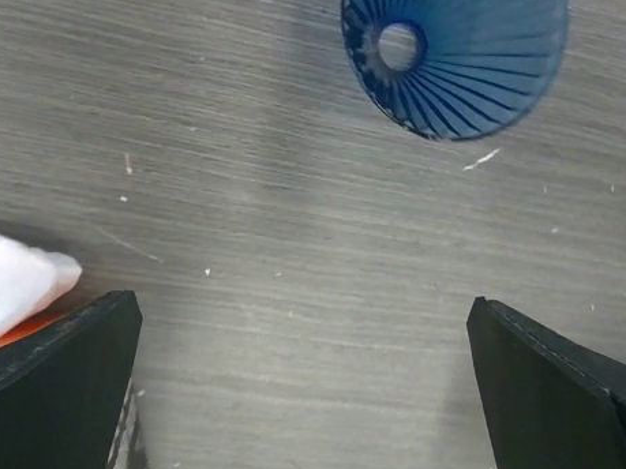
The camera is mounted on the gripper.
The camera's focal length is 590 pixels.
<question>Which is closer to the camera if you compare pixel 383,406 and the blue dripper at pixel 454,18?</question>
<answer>blue dripper at pixel 454,18</answer>
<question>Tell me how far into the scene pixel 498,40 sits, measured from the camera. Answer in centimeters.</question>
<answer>25.0</answer>
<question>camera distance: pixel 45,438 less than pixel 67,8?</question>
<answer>Yes.</answer>
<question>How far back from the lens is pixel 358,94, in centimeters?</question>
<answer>30.5</answer>
